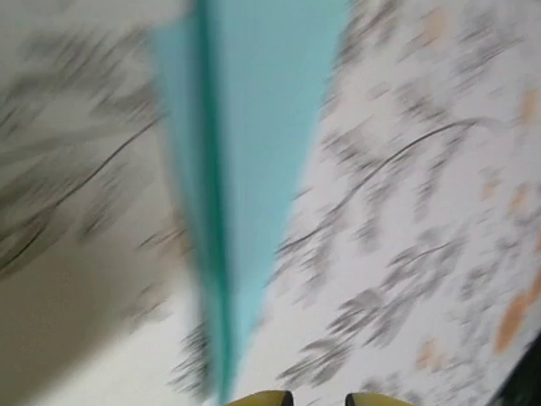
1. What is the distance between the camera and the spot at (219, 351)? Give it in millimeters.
approx. 124 mm
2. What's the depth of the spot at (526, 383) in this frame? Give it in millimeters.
approx. 328 mm
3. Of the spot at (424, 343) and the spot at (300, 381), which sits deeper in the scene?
the spot at (424, 343)
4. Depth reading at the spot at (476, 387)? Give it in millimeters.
approx. 277 mm
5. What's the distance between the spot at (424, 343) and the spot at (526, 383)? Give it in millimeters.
approx. 175 mm
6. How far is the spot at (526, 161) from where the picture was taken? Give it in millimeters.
approx. 233 mm
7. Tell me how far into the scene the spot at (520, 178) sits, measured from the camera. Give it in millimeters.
approx. 234 mm
